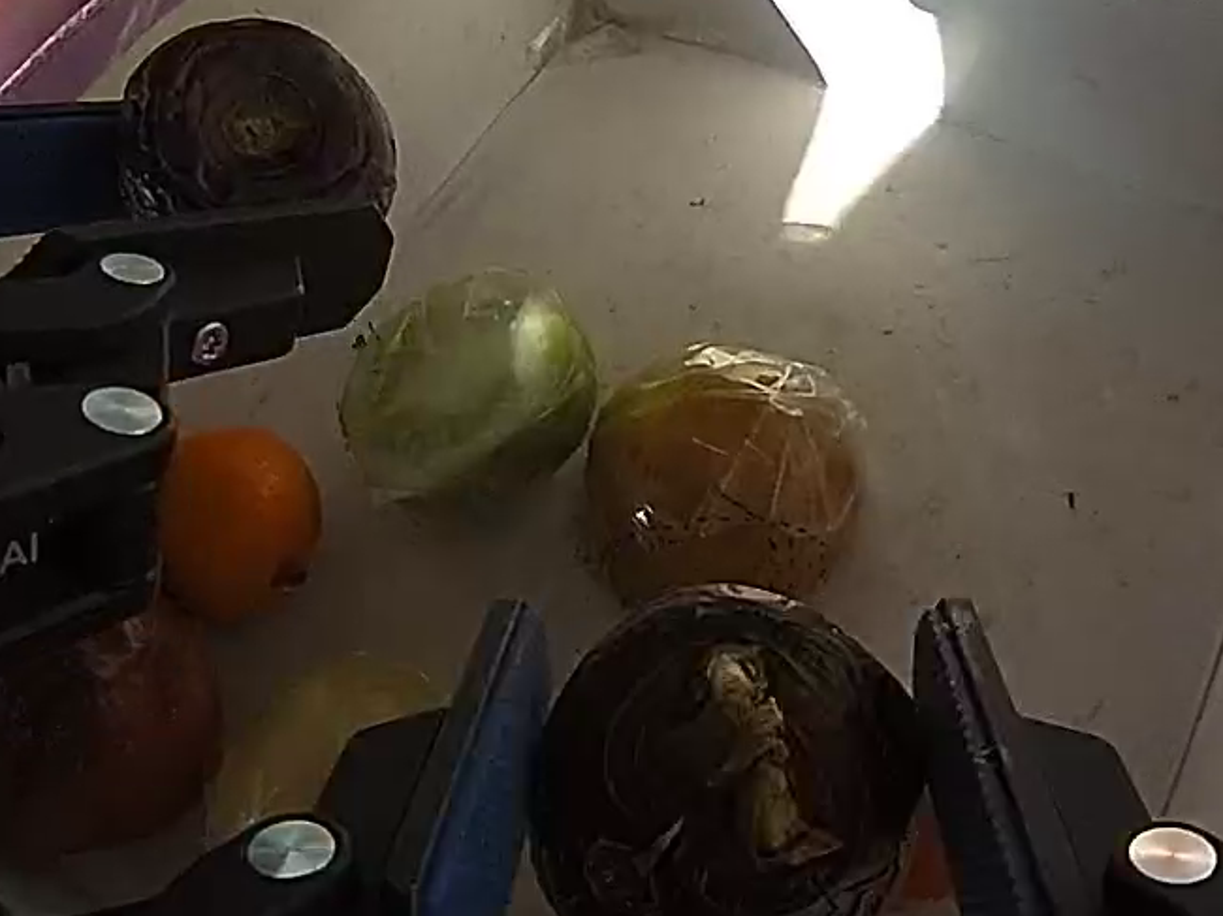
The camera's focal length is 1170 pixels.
Suppose a coordinate system puts the green fruit at (471, 392) at a higher x than the yellow-brown fruit at (725, 476). Toward which image side, right or left, does x increase? left
Would a rightward swipe starting at the green fruit at (471, 392), as seen by the camera, head toward the yellow-brown fruit at (725, 476)? yes
